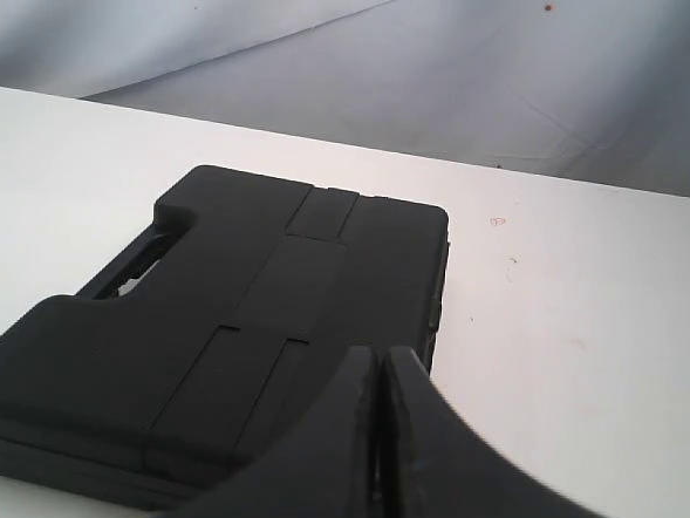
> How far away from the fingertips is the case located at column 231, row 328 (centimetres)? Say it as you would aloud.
Twenty centimetres
